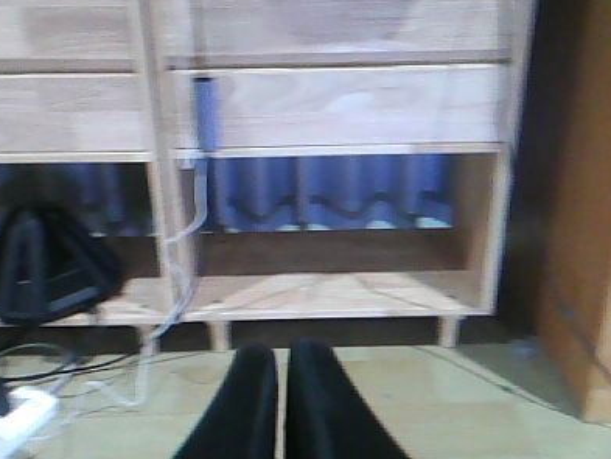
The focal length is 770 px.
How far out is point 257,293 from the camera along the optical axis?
1520mm

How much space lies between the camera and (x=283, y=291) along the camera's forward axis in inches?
59.95

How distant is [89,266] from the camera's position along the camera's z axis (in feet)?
4.736

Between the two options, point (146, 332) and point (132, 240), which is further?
point (132, 240)

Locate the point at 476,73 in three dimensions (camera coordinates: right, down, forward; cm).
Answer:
(26.9, -24.5, 121.2)

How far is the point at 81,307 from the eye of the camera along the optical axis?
4.747 ft

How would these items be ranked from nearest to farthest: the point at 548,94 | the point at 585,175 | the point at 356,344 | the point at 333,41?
1. the point at 333,41
2. the point at 585,175
3. the point at 548,94
4. the point at 356,344

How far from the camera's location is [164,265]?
138.8 centimetres

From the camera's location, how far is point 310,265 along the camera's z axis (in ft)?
5.228

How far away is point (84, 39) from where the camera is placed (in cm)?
115.8

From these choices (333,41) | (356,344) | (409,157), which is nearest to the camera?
(333,41)

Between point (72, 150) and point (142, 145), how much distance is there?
11.6 centimetres

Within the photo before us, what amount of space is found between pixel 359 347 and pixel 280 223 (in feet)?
1.231

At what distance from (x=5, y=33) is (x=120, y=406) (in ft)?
2.227

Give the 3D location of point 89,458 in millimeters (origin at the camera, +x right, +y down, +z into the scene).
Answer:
(-363, 384, 1300)

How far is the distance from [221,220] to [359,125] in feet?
1.959

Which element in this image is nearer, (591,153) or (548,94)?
(591,153)

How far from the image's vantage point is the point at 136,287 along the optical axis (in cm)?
151.5

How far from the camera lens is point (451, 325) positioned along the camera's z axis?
1520mm

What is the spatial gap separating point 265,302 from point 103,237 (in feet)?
1.358

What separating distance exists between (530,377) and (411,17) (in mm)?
718

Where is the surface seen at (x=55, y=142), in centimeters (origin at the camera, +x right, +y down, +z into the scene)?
(-41.1, -14.3, 124.6)

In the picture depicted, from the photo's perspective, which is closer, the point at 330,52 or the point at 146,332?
the point at 330,52
